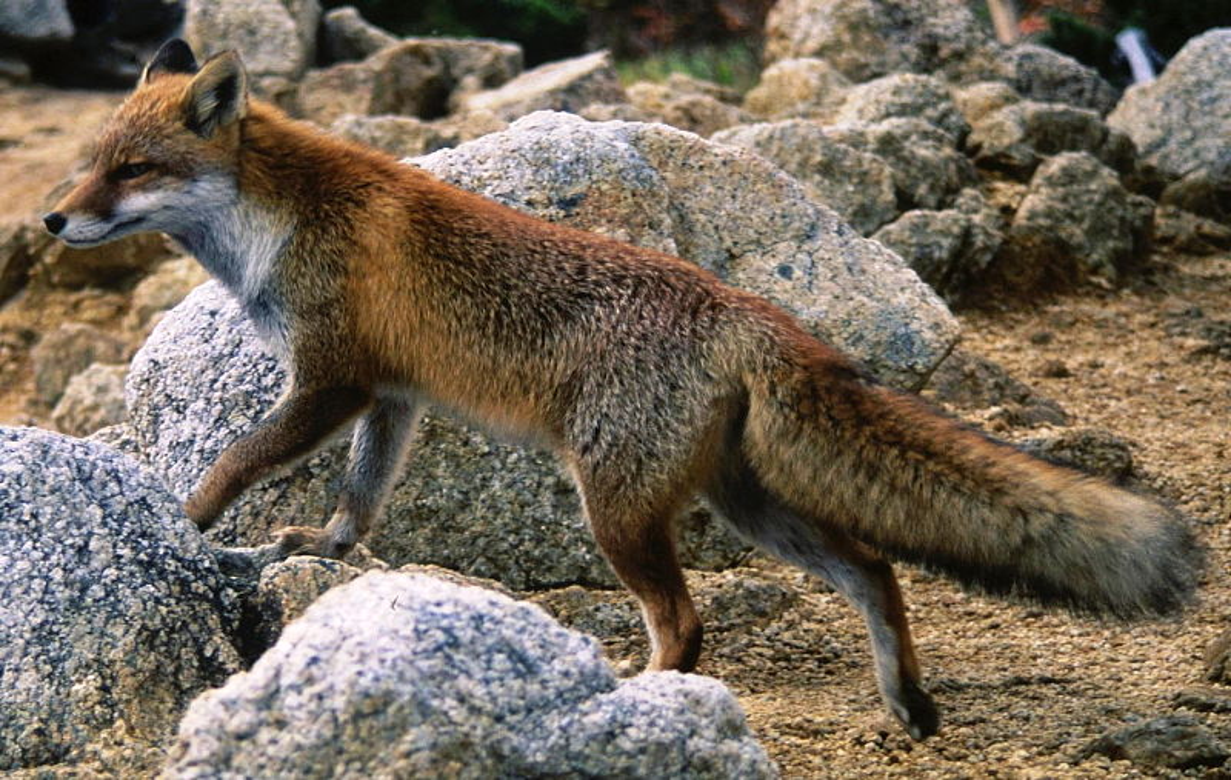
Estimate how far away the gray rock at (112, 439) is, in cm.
718.0
